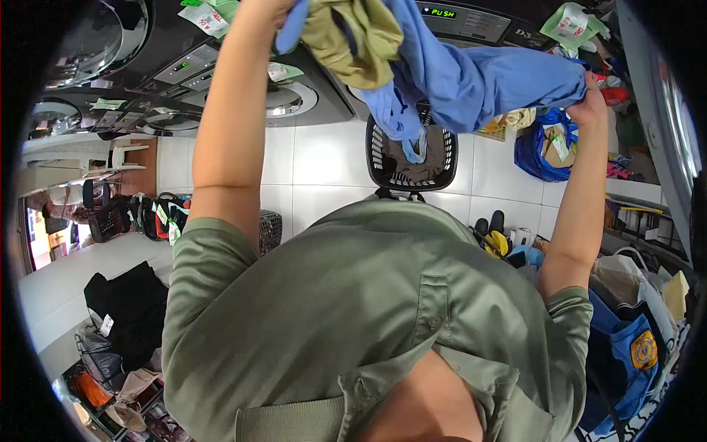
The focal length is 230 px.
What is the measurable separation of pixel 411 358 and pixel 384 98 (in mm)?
325

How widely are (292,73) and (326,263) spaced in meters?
0.688

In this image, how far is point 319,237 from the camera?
213mm

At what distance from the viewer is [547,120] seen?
874mm

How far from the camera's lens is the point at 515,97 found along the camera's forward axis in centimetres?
25.9

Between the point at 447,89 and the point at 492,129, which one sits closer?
the point at 447,89

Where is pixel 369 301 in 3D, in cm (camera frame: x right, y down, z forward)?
(0.6, 5.9, 17.8)

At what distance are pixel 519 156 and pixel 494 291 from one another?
1.434 metres

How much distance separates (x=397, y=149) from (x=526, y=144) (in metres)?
0.870

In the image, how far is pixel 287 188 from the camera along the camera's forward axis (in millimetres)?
1485

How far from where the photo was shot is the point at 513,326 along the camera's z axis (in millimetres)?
167

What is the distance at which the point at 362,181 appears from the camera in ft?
4.735

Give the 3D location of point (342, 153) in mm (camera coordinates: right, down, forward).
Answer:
(-129, -486, 1411)

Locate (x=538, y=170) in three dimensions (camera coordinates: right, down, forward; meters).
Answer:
(1.097, -0.357, 1.060)

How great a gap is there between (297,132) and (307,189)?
399 millimetres

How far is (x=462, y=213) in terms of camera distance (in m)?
1.336

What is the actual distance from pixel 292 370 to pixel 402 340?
0.088 meters

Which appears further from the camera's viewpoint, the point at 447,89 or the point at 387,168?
the point at 387,168

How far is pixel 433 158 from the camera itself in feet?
3.341

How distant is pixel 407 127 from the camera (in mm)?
390
